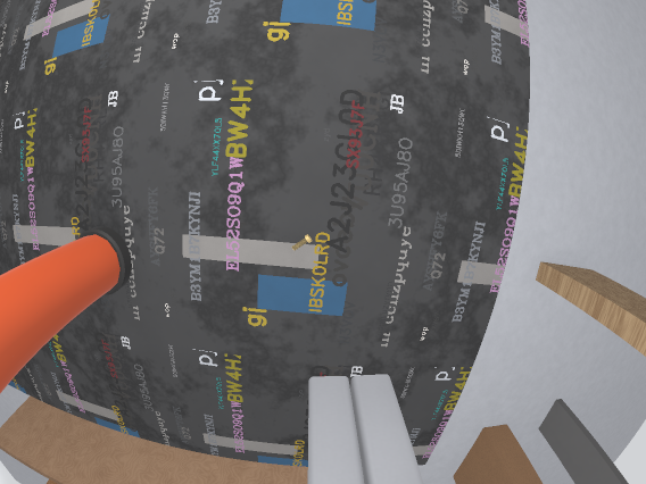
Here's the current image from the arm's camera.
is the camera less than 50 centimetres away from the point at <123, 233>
Yep.
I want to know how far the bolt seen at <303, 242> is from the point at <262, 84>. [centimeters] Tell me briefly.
Best guess: 18.0 centimetres.
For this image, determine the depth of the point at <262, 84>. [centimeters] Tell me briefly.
Depth: 29.8 centimetres.
